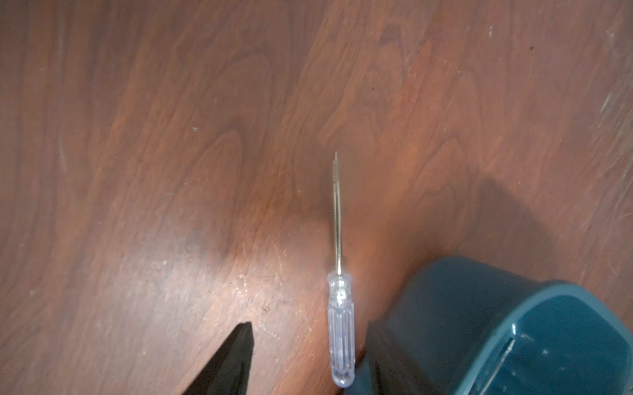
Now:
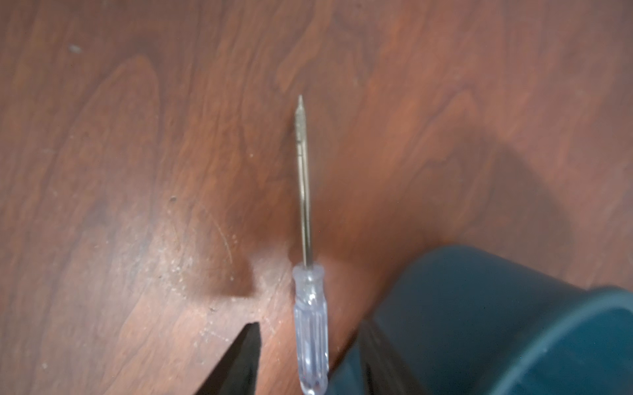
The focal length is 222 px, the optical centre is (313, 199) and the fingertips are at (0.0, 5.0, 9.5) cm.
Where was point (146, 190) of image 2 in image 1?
[228, 219]
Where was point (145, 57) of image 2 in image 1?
[235, 131]
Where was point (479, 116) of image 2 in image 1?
[464, 156]
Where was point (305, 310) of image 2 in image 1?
[338, 309]
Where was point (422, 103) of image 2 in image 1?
[420, 149]
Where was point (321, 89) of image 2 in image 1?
[348, 144]
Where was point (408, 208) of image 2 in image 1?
[414, 227]
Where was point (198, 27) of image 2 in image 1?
[269, 110]
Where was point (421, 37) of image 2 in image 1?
[417, 105]
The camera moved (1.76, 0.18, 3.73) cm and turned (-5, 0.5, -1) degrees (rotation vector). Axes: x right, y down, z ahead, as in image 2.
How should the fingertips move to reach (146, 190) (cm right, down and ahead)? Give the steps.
Match in image 1: (228, 219)
Lens distortion: small
Without the rotation = (228, 219) rotated by (5, -0.5, 1) degrees = (226, 198)
Disparity in x = 226 - 146 = 80 px
Pixels from centre = 226 - 313 = -87 px
Depth = (focal length × move right - pixels from centre × move ahead) / disparity = (222 × 1.76 - (-87) × 3.73) / 80 = (390.72 - (-324.51)) / 80 = 715.23 / 80 = 8.9 cm
Right of the camera = (x - centre x) × depth / focal length = (146 - 313) × 8.9 / 222 = -6.7 cm
Down from the camera = (y - centre y) × depth / focal length = (190 - 199) × 8.9 / 222 = -0.4 cm
Offset = (right, down, depth) - fingertips = (-6.7, -0.4, 8.9) - (0.0, 5.0, 9.5) = (-6.7, -5.4, -0.6) cm
Would the fingertips close on that exact spot? no
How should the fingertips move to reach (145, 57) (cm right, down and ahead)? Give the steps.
Match in image 1: (235, 131)
Lens distortion: small
Without the rotation = (235, 131) rotated by (5, -0.5, 1) degrees = (232, 107)
Disparity in x = 232 - 145 = 87 px
Pixels from centre = 232 - 313 = -81 px
Depth = (focal length × move right - pixels from centre × move ahead) / disparity = (222 × 1.76 - (-81) × 3.73) / 87 = (390.72 - (-302.13)) / 87 = 692.85 / 87 = 8.0 cm
Right of the camera ≈ -6.1 cm
Down from the camera ≈ -4.8 cm
Offset = (right, down, depth) - fingertips = (-6.1, -4.8, 8.0) - (0.0, 5.0, 9.5) = (-6.1, -9.8, -1.5) cm
Would the fingertips close on that exact spot? no
